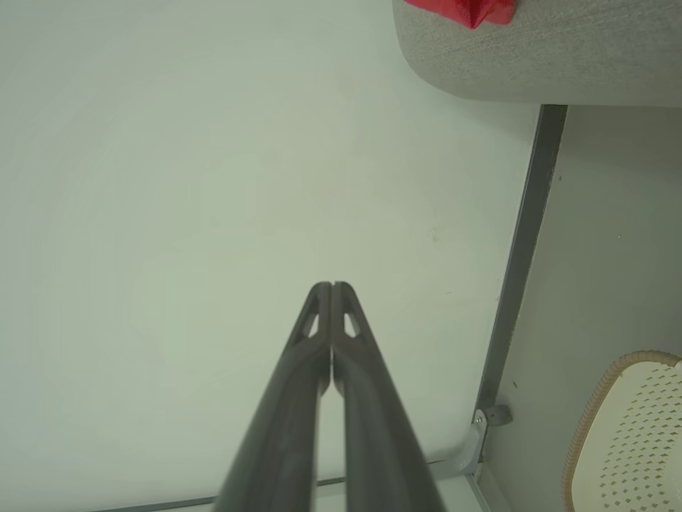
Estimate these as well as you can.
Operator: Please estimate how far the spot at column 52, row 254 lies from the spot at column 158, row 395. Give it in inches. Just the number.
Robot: 12.8
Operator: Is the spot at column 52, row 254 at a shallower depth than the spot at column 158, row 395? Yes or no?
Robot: yes
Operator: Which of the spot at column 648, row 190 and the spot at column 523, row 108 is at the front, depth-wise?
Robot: spot at column 648, row 190
